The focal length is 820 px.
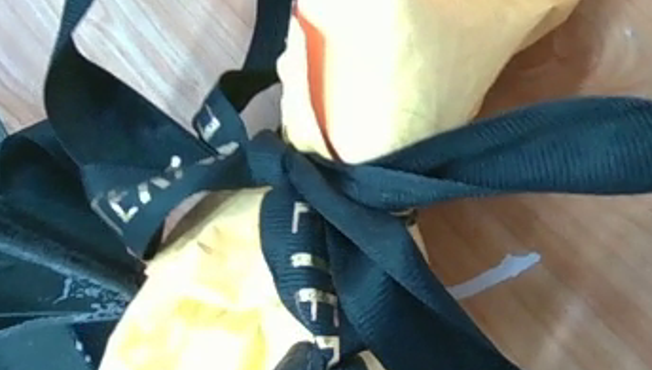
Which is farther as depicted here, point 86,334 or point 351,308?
point 86,334

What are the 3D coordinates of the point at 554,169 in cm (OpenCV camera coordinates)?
(3.9, -0.2, 13.9)

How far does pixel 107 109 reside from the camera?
0.194 metres

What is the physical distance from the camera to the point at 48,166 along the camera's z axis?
0.213 meters

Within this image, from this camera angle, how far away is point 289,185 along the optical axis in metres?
0.155

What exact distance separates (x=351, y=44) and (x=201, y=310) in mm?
61

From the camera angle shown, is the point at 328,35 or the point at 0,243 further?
the point at 0,243

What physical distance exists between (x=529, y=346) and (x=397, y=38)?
76mm

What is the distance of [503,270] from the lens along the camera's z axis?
18.1cm

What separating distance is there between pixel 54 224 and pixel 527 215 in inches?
4.80

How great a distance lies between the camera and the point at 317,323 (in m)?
0.141

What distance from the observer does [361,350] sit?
0.139m

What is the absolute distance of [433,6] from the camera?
141 mm

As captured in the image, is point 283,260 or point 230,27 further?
point 230,27

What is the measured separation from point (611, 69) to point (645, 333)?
54mm

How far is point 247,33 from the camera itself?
258 mm

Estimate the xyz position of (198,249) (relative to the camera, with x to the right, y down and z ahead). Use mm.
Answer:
(-27, 14, 172)

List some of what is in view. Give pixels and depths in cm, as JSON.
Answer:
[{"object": "strap", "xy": [313, 260], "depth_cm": 14.7}]
